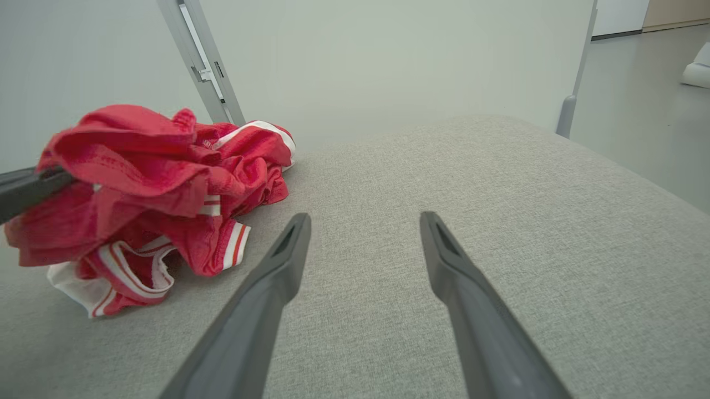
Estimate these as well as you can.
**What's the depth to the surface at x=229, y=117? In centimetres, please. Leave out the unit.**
70.3

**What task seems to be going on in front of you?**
A crumpled garment is being handled on a table, perhaps to be folded or spread out.

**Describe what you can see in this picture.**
A crumpled red garment with white striped trim is held by a dark gripper at the left of a grey surface, with two dark gripper fingers in the foreground and a pale panel behind.

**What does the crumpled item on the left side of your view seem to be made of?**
Soft fabric

